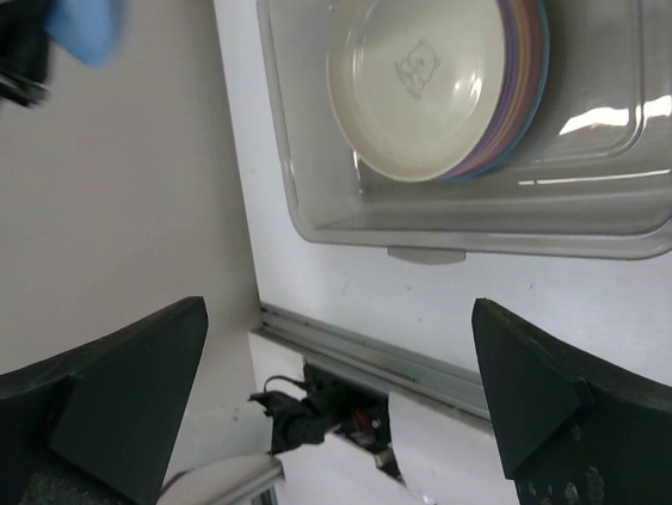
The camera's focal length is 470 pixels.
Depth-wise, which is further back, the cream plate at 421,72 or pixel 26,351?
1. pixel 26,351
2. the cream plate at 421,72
1
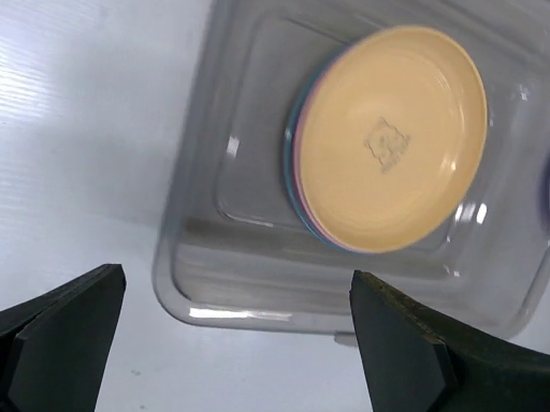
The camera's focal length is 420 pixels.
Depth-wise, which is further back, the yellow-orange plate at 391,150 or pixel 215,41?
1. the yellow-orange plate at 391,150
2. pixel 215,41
1
